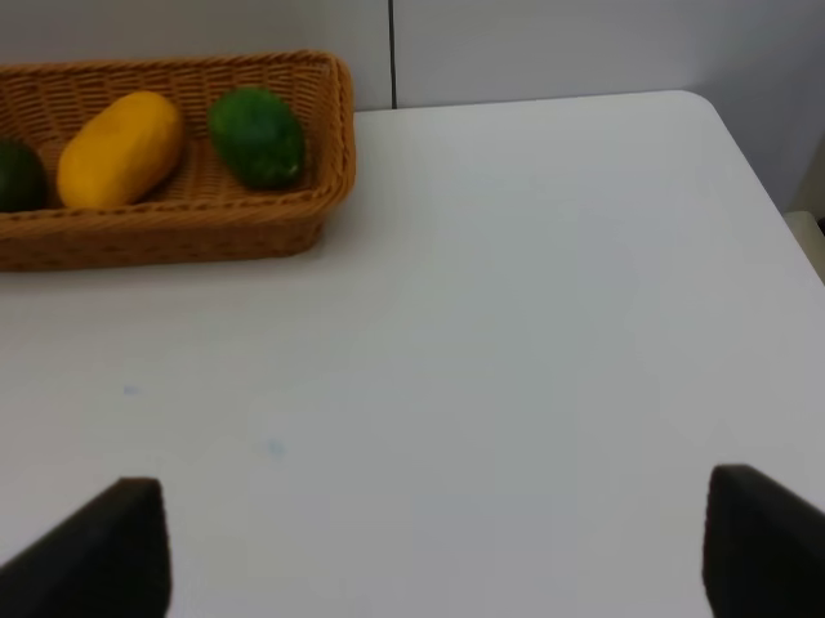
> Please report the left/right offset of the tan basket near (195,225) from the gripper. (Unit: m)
Maybe 0.139 metres to the left.
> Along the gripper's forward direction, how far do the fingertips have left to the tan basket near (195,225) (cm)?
About 37.8 centimetres, forward only.
